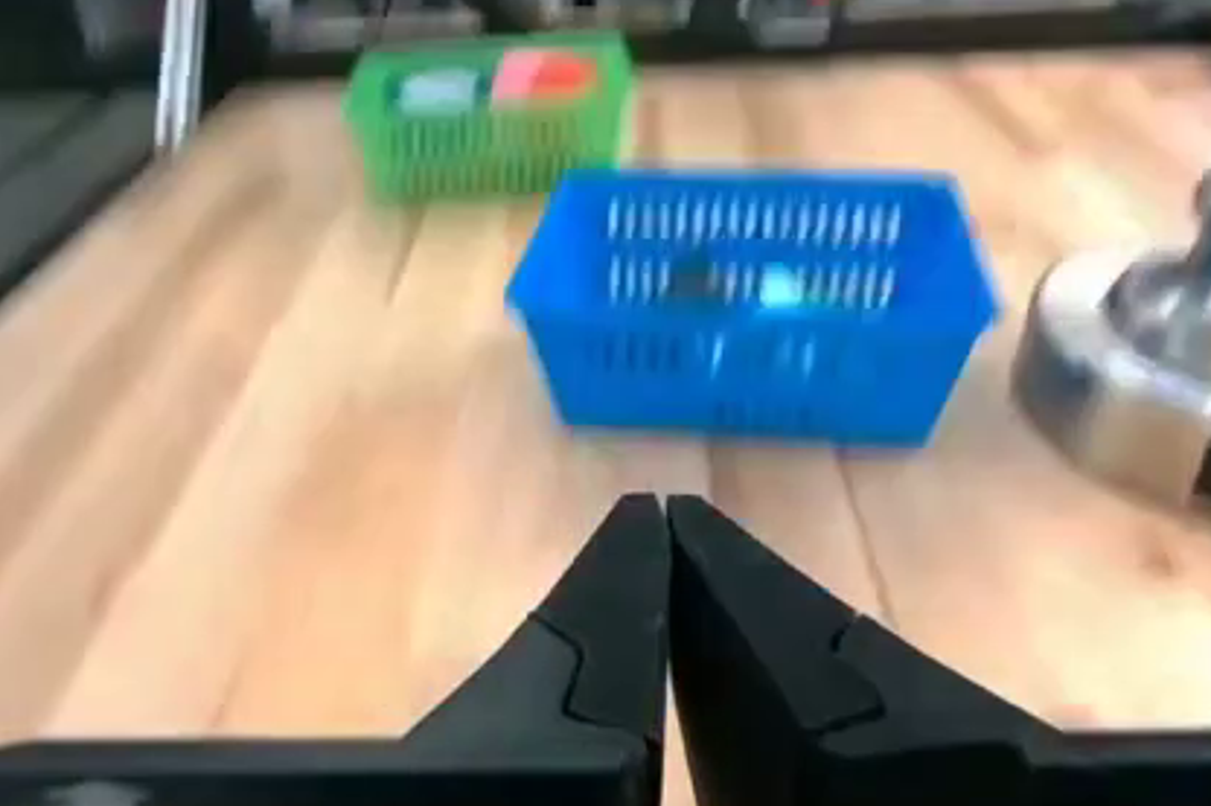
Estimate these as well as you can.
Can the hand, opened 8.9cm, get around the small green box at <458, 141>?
No
